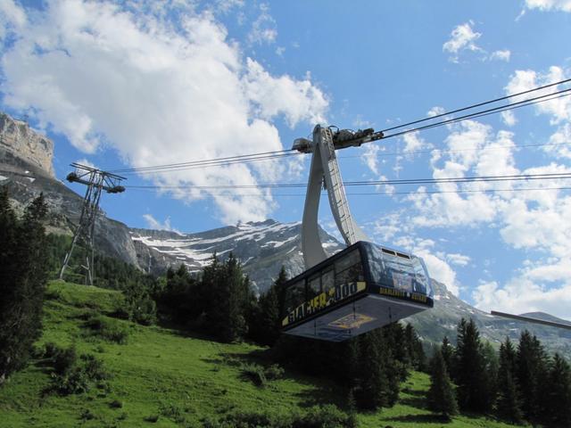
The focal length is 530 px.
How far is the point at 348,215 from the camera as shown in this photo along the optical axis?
116ft

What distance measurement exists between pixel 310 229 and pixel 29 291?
117ft

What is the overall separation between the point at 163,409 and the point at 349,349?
1217 inches

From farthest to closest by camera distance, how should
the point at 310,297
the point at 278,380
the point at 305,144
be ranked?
1. the point at 278,380
2. the point at 305,144
3. the point at 310,297

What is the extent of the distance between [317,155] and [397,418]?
1623 inches

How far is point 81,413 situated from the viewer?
155ft

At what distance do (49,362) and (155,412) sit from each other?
14.1m

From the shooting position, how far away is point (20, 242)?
196ft

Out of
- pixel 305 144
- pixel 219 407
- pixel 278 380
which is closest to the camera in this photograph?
pixel 305 144

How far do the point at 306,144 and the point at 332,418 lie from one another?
100ft

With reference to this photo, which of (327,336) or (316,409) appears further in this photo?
(316,409)

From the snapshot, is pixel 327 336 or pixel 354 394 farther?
pixel 354 394

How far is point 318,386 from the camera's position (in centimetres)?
6969

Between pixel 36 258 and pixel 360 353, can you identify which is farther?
pixel 360 353

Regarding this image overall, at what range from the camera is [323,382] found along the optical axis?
7206 centimetres

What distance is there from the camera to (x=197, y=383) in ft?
194

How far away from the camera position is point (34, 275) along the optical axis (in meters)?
58.7

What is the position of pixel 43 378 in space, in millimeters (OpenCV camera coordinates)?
(-24012, 16318, 52875)

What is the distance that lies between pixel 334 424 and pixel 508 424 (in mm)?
35614

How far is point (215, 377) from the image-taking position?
6278 centimetres

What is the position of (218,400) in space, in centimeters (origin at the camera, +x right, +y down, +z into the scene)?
(-704, 1953, 5572)

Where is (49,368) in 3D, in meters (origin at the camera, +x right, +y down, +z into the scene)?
(-24.22, 15.89, 54.75)

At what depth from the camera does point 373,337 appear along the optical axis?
77.1m
